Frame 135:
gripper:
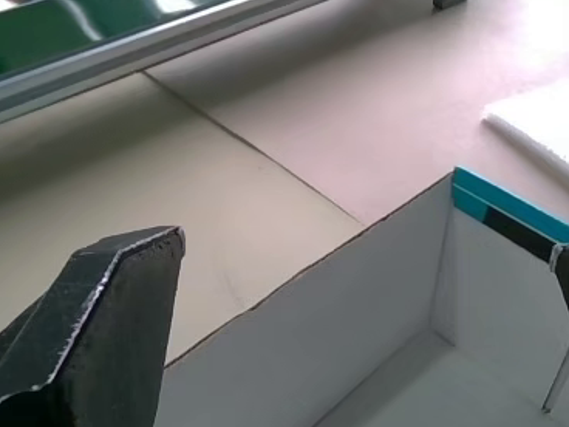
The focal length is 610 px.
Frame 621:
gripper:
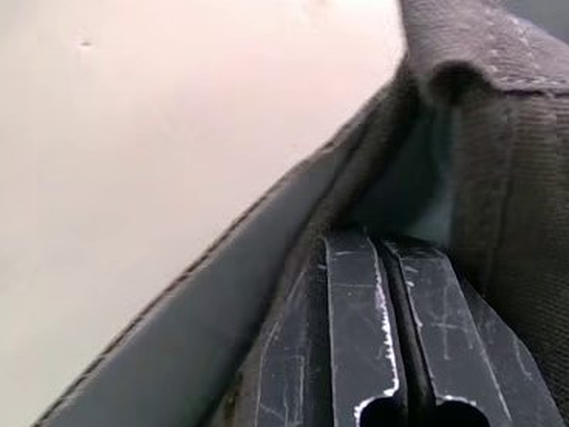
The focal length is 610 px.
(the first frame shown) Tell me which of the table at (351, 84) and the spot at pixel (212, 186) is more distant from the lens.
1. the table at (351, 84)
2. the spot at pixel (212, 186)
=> 1.
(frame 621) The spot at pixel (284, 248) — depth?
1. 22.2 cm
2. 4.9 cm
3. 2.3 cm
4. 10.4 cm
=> 4.
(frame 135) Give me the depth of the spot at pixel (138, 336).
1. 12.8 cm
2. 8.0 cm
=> 2.
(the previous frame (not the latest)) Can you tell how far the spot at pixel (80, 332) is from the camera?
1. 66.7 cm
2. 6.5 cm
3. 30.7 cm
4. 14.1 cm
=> 2.
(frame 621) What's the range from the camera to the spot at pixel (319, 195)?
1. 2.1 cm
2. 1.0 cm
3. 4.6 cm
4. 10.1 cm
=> 4.
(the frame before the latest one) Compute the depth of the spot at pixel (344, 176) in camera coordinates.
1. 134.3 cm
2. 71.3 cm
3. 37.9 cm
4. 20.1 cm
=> 3.
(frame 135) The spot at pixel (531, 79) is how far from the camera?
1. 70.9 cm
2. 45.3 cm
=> 2.
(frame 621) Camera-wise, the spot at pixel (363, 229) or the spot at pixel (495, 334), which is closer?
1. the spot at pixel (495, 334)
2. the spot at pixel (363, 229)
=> 1.
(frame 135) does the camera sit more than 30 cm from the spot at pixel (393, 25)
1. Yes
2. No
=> 1.
